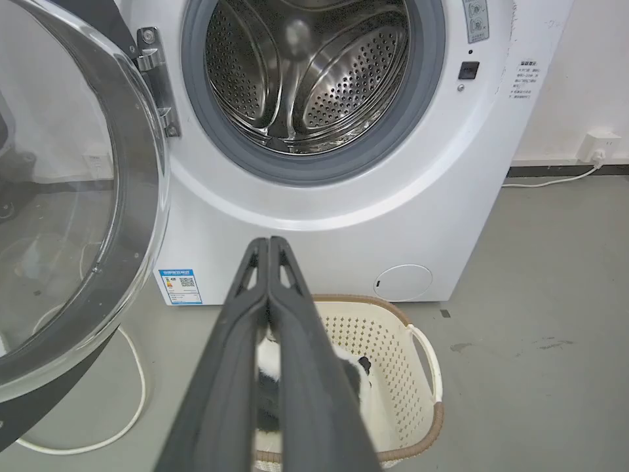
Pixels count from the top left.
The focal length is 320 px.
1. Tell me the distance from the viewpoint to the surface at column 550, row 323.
71.3 cm
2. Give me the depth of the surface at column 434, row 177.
50.9 cm
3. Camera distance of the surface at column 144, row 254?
29.4 cm
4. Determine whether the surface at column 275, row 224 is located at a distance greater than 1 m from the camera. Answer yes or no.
No
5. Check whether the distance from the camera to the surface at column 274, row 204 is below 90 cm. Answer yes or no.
Yes
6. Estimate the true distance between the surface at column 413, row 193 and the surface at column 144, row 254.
40.4 cm
